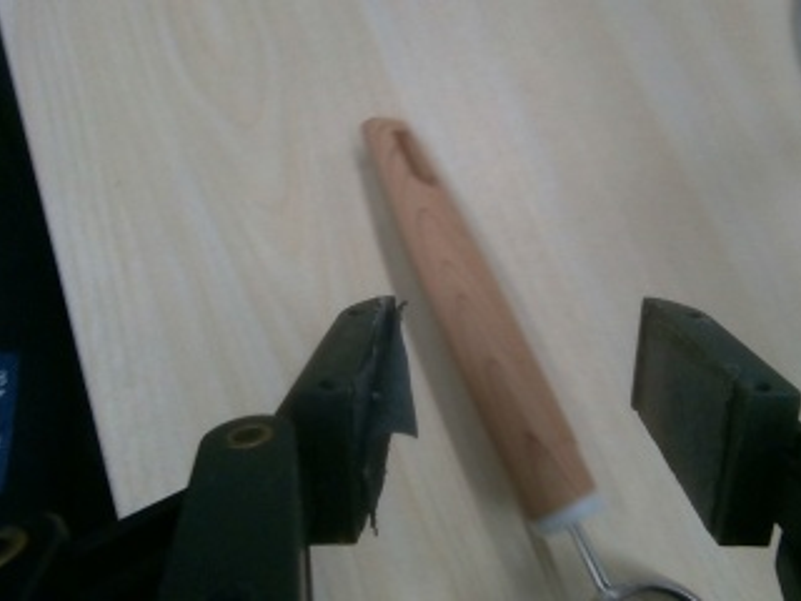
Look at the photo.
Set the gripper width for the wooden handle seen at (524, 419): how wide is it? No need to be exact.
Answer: 20 mm
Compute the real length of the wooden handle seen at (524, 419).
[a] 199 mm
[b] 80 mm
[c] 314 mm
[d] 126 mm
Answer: d
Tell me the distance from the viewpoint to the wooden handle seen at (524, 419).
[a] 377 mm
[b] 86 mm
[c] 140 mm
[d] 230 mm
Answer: c
